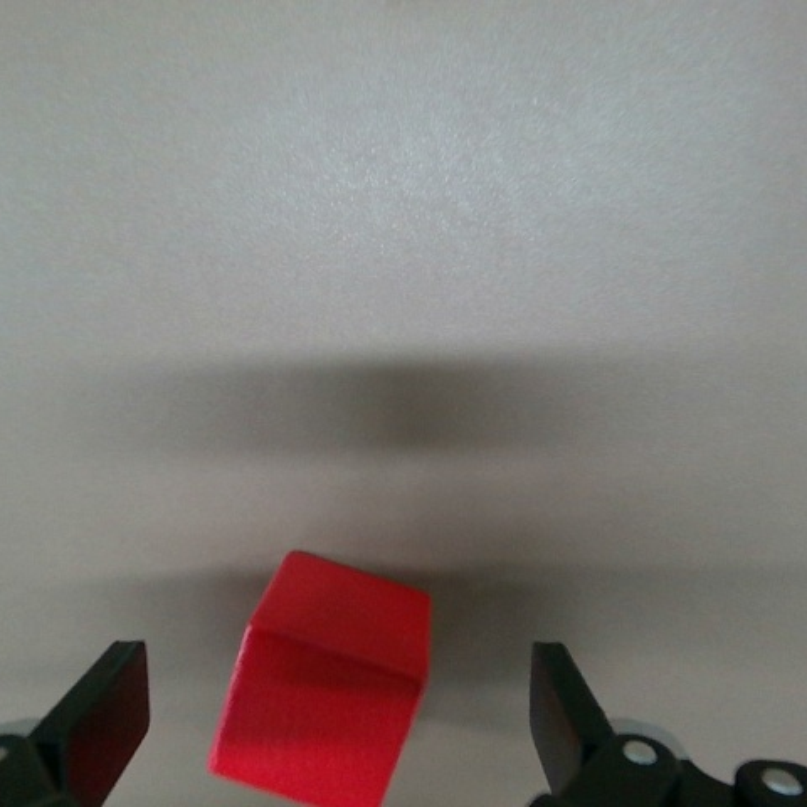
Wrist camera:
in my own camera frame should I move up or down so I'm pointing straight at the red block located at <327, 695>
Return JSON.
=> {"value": "down"}
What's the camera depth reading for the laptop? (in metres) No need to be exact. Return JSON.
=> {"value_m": null}
